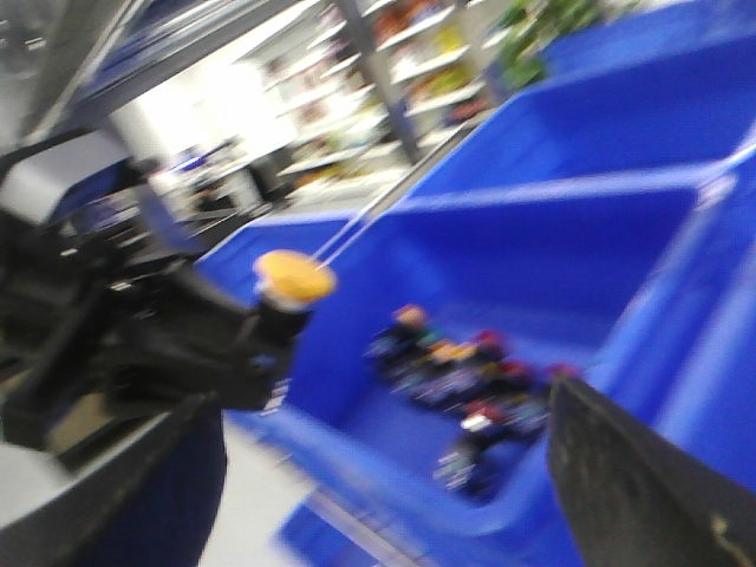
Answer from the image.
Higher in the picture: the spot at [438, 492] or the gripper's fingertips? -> the gripper's fingertips
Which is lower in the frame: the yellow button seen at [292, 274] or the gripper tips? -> the gripper tips
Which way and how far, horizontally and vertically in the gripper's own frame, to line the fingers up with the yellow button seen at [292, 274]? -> left 43 mm; down 27 mm
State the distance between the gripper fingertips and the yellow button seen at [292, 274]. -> approx. 164 mm
